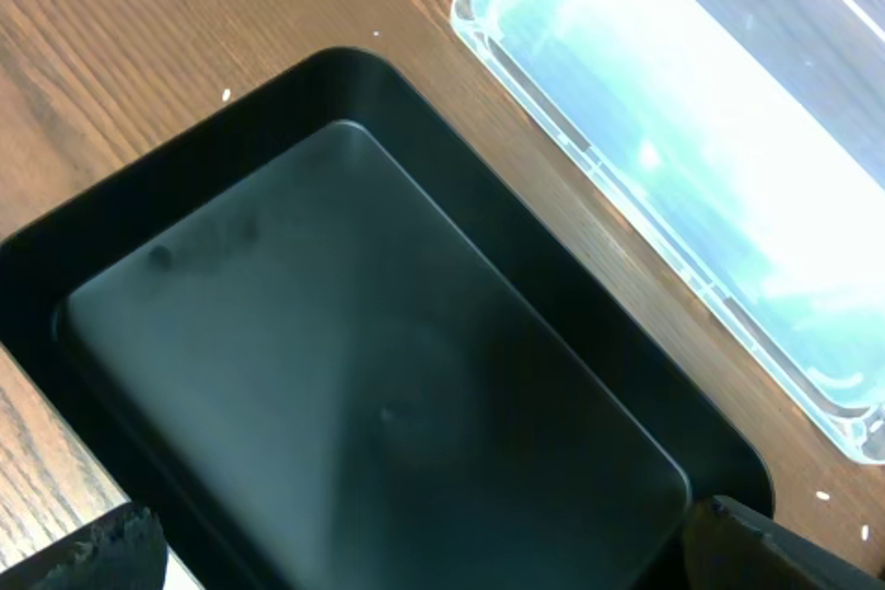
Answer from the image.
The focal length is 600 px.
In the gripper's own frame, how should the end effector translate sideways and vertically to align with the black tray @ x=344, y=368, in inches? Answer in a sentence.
To line the gripper up with the black tray @ x=344, y=368 in its own frame, it should move 1.2 inches left and 2.3 inches down.

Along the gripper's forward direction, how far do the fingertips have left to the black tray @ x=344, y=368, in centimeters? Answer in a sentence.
Projected onto the approach axis, the distance from the fingertips to the black tray @ x=344, y=368 comes to 15.2 centimeters.

